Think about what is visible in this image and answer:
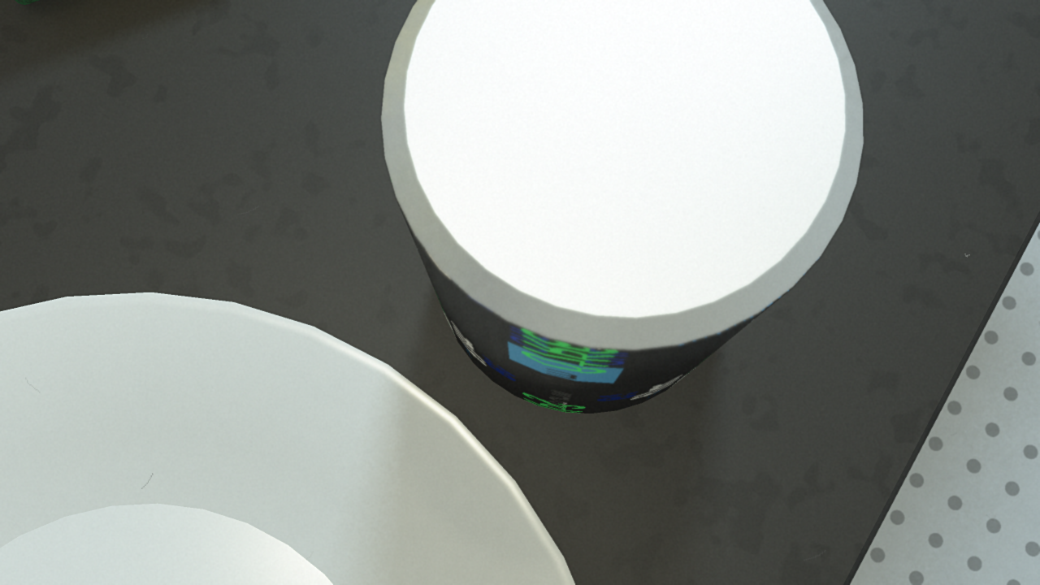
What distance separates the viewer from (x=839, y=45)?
6.07 inches

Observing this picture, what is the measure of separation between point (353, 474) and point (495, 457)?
0.035 metres

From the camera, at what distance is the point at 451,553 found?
229 mm

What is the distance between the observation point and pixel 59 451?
0.240 meters

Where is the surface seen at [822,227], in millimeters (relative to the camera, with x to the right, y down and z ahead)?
(45, -10, 148)

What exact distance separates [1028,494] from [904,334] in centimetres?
102.3

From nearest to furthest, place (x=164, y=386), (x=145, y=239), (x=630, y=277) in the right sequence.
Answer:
(x=630, y=277), (x=164, y=386), (x=145, y=239)

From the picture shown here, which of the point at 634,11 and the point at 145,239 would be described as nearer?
the point at 634,11

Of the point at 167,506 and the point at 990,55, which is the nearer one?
the point at 167,506

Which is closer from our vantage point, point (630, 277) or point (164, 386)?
point (630, 277)

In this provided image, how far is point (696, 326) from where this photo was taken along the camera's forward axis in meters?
0.145

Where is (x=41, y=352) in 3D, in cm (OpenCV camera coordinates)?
(-11.2, 1.4, 23.4)

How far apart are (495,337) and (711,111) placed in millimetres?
53

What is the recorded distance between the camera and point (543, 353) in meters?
0.163

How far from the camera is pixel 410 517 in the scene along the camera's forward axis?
0.232m

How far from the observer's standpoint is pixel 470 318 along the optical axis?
173 millimetres

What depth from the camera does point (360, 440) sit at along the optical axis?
0.233 metres

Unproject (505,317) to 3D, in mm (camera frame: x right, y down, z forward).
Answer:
(-2, 4, 147)

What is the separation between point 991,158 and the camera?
0.264 m

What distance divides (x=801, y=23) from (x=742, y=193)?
29 mm

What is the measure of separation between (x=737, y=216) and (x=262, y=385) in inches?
5.19

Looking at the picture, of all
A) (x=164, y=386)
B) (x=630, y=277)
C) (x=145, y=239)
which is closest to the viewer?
(x=630, y=277)

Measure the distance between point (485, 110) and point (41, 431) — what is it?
15.2 cm
